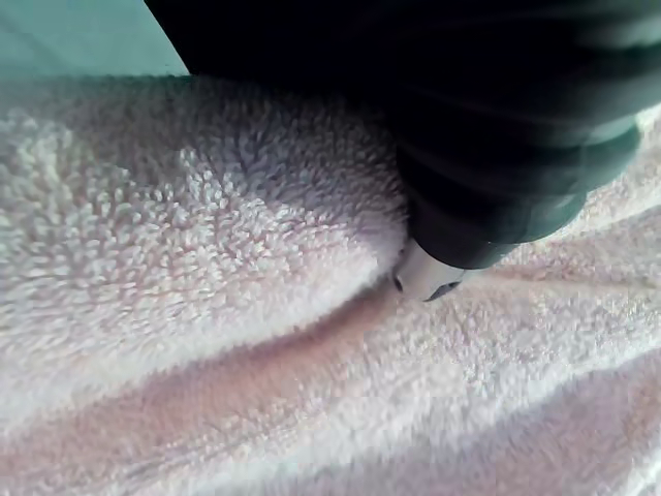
**Question:** From pixel (x=587, y=143), how far is pixel (x=368, y=112)?
1) 76 millimetres 2) 121 millimetres 3) 48 millimetres
**Answer:** 3

**Question:** Taking depth into account, what's the distance between pixel (x=118, y=214) and pixel (x=234, y=101)?
1) 85 millimetres 2) 19 millimetres 3) 40 millimetres
**Answer:** 3

**Question:** please estimate depth for pixel (x=32, y=391)
1) 57 millimetres 2) 132 millimetres 3) 87 millimetres
**Answer:** 3

**Question:** what is distance of pixel (x=368, y=112) to the camera
1) 80 millimetres 2) 171 millimetres
**Answer:** 1

